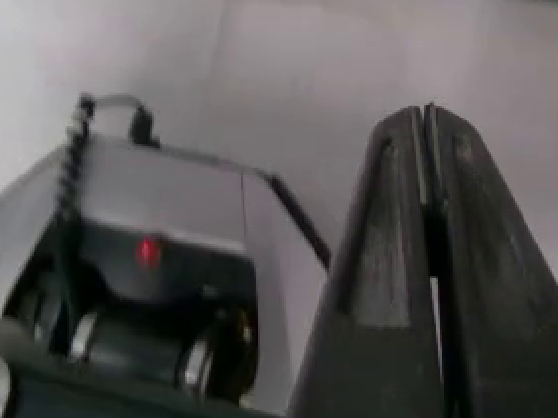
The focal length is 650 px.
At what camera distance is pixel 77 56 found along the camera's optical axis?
3.514 ft

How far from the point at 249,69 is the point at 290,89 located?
72mm

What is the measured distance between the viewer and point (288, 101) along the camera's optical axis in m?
1.01

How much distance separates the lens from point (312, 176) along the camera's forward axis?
3.316 ft

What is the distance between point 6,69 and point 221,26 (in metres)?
0.35

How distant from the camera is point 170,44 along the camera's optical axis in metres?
1.04

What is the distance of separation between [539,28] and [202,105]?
53.6cm

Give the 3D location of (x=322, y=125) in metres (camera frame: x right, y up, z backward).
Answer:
(0.069, 0.131, -1.001)

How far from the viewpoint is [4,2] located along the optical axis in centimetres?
108.3

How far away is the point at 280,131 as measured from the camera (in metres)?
1.02

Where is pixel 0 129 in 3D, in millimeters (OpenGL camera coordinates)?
(-435, 131, -1105)

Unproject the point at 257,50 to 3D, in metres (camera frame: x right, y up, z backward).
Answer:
(-0.032, 0.249, -1.015)

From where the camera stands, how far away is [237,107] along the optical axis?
1.03m

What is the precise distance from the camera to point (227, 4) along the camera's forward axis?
101.9 centimetres

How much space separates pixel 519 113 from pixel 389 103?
0.20m

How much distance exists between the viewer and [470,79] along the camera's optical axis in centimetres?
95.4

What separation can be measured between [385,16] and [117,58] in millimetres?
427
